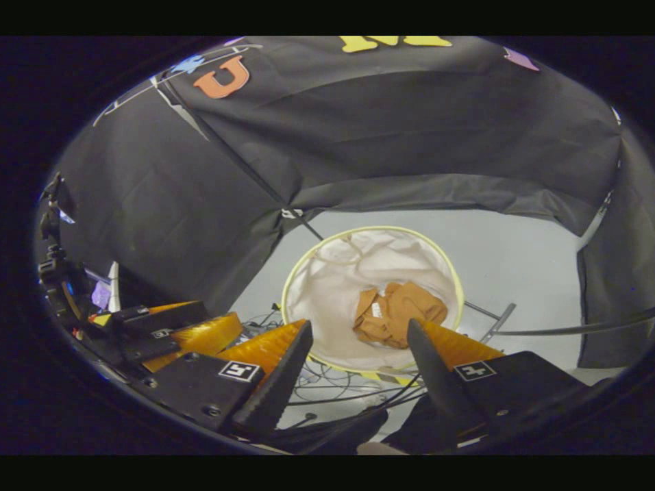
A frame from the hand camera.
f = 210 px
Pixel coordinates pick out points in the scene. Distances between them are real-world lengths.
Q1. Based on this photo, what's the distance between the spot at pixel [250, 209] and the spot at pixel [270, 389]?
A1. About 98.4 centimetres

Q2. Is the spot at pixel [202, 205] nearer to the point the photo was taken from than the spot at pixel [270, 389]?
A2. Nope

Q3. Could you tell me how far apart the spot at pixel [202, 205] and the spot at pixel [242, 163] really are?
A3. About 29.6 centimetres

